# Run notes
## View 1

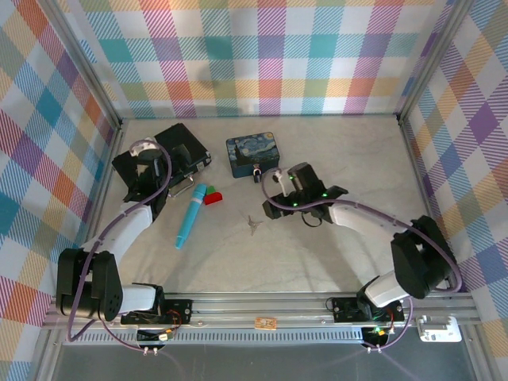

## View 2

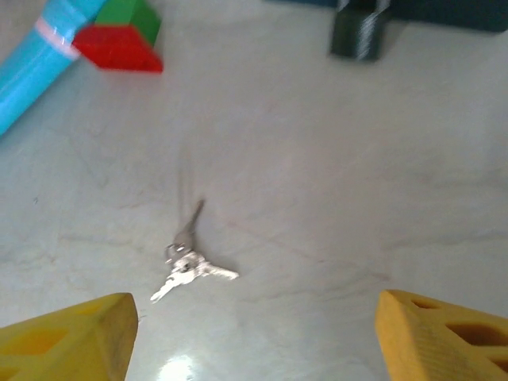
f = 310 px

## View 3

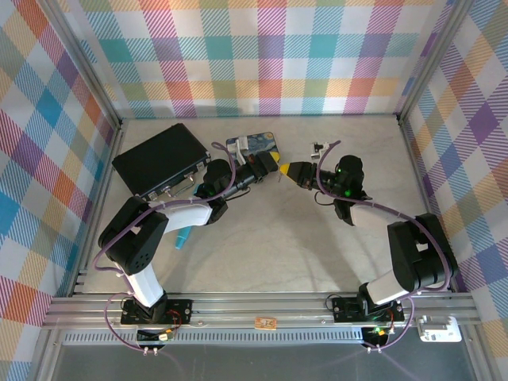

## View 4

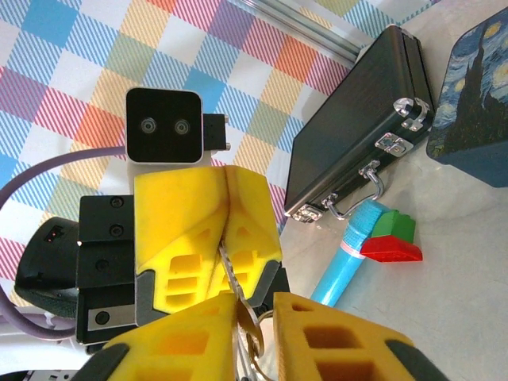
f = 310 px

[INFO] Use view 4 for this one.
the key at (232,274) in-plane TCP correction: left: 7 mm, up: 7 mm
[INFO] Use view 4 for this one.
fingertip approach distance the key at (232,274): 8 mm
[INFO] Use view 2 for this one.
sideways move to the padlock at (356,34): right: 62 mm
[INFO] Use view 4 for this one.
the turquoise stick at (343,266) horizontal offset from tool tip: right: 117 mm
